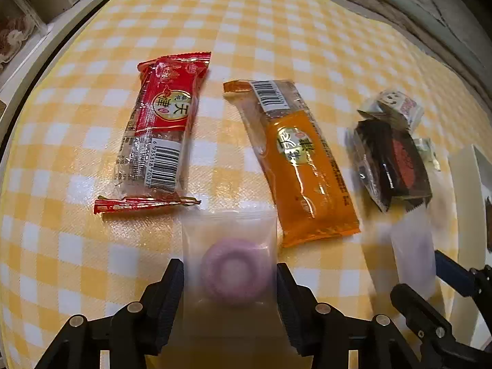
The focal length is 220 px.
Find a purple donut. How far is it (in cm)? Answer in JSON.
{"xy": [236, 268], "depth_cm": 10.7}
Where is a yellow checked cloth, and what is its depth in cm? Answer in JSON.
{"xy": [65, 260], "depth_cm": 10.9}
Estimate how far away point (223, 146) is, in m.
0.137
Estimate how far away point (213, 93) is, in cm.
14.6
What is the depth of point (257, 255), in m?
0.109
